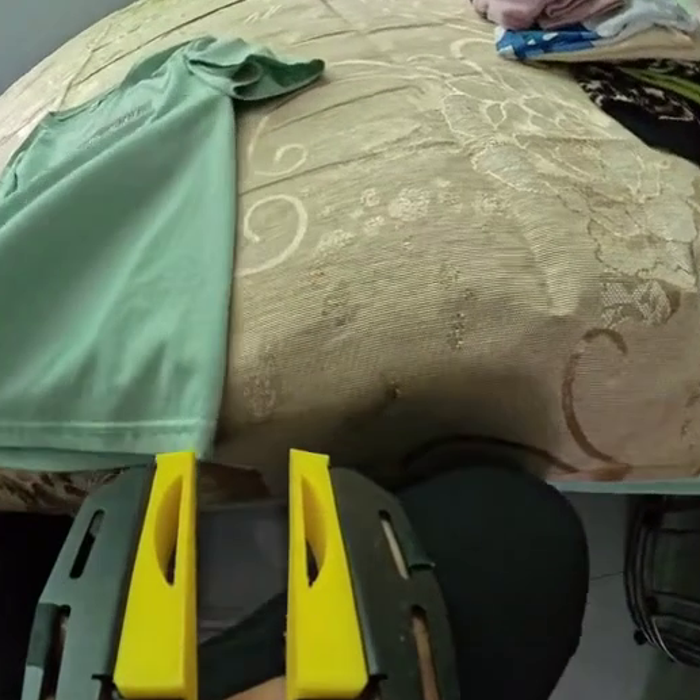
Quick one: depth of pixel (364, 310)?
23.8cm

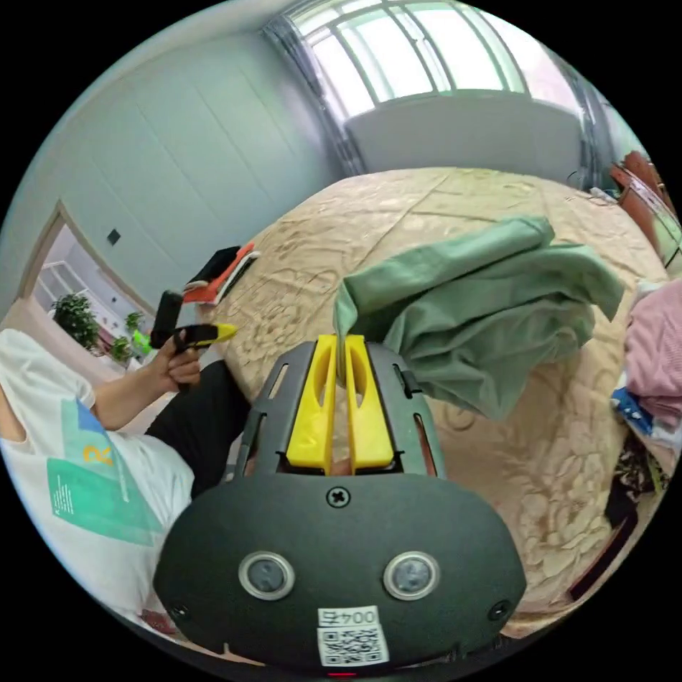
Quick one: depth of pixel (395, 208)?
71.0cm

